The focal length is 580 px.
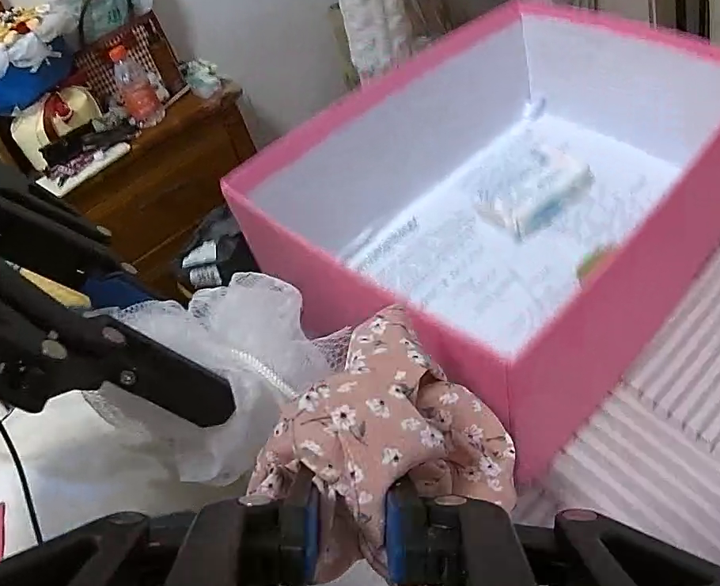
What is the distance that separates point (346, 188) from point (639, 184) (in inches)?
8.52

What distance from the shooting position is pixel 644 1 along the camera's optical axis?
1.067m

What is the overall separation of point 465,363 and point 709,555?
15.6 cm

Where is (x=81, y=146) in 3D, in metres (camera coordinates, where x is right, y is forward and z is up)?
(-0.561, 1.084, 0.307)

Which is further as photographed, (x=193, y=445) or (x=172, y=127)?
(x=172, y=127)

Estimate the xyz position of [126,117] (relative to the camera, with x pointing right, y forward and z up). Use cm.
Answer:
(-47.6, 111.9, 37.0)

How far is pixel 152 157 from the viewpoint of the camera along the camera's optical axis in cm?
109.7

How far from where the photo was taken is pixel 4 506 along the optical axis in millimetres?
640

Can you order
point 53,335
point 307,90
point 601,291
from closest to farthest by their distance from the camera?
point 53,335
point 601,291
point 307,90

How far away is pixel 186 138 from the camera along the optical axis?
1.117 meters

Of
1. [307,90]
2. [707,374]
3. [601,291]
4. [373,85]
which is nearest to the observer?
[601,291]

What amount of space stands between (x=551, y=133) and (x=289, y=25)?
125.9cm

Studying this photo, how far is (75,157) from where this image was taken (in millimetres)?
1070

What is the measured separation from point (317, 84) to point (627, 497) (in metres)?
1.590

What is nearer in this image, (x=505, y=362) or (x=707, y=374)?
(x=505, y=362)

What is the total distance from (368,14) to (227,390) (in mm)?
966

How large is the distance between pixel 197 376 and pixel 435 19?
1558 millimetres

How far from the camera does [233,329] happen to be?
0.207 m

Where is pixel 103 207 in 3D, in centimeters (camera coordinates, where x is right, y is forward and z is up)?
(-50.7, 109.1, 17.7)

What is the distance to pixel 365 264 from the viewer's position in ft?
1.348

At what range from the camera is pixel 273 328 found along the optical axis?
21.0 cm

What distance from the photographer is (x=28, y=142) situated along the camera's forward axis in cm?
107.6
